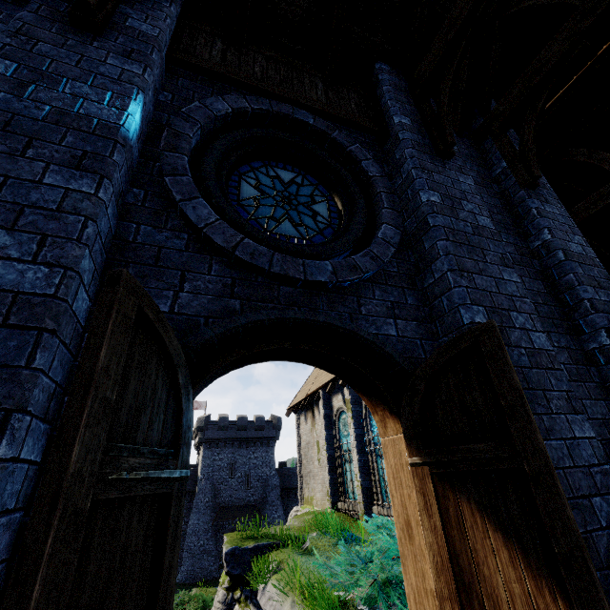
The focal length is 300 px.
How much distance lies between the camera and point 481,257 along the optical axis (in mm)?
3152

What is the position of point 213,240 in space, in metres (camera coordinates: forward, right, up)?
(2.41, -0.72, 0.51)

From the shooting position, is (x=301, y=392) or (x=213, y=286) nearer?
(x=213, y=286)

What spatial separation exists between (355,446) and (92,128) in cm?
1322

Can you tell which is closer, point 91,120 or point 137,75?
point 91,120

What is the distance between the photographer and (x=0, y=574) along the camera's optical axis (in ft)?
4.25

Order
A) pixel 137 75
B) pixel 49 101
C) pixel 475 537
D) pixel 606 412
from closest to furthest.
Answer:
pixel 475 537, pixel 49 101, pixel 137 75, pixel 606 412

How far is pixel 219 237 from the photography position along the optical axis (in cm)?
244

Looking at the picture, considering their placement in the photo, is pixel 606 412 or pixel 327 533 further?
pixel 327 533

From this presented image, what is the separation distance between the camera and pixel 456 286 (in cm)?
281

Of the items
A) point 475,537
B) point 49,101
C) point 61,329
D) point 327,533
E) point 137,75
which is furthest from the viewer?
point 327,533

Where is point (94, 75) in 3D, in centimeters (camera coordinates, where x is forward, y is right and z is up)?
(243, -168, 183)

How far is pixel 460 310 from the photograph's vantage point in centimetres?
270

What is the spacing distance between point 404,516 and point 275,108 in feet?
14.1

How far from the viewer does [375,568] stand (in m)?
3.72

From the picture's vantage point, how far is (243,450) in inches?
1642

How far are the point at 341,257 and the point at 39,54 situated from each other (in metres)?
2.93

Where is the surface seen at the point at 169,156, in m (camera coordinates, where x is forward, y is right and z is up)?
(2.66, -1.19, 1.29)

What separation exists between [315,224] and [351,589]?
4.41 metres

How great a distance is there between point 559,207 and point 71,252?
599 centimetres

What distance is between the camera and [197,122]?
302cm

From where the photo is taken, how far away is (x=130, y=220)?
236 centimetres

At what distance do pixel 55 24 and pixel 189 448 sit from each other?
359cm
